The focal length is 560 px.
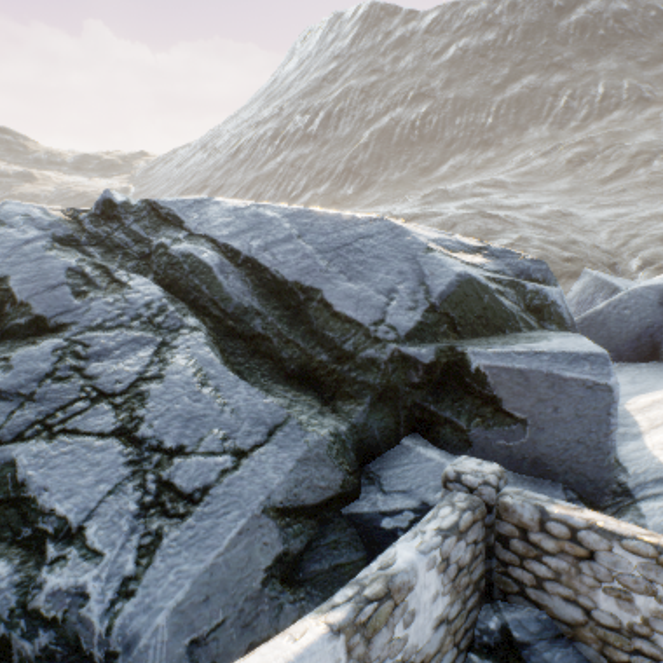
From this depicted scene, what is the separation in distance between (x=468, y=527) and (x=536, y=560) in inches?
39.5

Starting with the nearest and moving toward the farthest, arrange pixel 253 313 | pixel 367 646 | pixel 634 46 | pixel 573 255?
1. pixel 367 646
2. pixel 253 313
3. pixel 573 255
4. pixel 634 46

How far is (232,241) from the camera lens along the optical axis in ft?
40.2

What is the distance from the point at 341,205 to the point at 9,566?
219 ft

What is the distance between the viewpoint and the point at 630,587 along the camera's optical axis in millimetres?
7032

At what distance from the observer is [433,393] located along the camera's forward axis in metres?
10.4

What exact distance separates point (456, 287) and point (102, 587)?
8.08 meters

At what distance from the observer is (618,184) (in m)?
48.6

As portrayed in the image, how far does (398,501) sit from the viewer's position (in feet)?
30.4

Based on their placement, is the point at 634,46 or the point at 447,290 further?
the point at 634,46

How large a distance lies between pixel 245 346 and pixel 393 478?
3745 millimetres

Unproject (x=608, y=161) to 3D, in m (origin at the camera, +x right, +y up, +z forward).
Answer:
(26.43, 16.54, 53.04)

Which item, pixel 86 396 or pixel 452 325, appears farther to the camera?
pixel 452 325

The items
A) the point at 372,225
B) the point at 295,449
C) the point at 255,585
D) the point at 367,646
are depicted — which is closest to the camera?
the point at 367,646

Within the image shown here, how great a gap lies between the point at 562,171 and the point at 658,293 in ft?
149

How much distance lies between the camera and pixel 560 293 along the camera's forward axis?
14478mm

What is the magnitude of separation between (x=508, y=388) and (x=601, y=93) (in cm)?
7250

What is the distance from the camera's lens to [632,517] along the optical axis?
9125 millimetres

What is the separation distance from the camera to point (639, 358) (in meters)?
15.0

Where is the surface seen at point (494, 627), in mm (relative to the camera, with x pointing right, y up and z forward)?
(2037, -3666, 7757)

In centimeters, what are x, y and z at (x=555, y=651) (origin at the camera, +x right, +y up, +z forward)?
(269, -380, 751)

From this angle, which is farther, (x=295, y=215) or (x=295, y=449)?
(x=295, y=215)

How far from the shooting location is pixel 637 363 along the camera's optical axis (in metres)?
15.0
